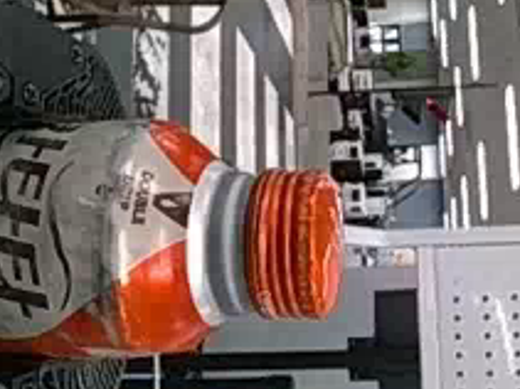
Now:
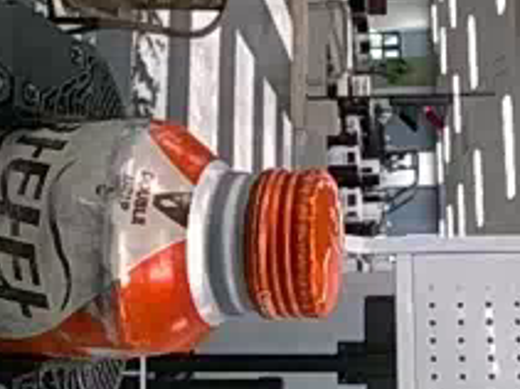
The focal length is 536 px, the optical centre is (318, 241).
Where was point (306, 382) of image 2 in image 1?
[316, 380]
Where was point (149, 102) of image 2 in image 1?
[150, 100]
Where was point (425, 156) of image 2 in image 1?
[427, 149]
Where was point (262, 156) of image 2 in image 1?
[265, 152]
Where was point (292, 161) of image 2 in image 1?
[294, 157]
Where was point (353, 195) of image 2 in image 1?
[357, 190]
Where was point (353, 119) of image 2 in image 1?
[355, 114]
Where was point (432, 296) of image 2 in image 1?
[456, 290]
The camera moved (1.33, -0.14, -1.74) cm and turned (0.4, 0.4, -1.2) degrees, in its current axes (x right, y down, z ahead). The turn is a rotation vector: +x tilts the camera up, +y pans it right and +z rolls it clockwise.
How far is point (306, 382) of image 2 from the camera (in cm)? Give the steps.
Match in image 1: (316, 380)
Lens distortion: small
Without the rotation = (316, 380) rotated by (-0.4, -0.4, 1.2) degrees = (309, 384)
Parallax in x = 309 - 306 = 3 px, too small to triangulate
Depth by eye: about 214.4 cm
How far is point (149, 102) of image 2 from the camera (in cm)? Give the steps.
Match in image 1: (150, 100)
Lens distortion: small
Without the rotation = (150, 100) rotated by (-0.4, -0.4, 1.2) degrees = (149, 100)
Parallax in y = 100 - 102 = -2 px, too small to triangulate
Depth by eye: about 279.4 cm
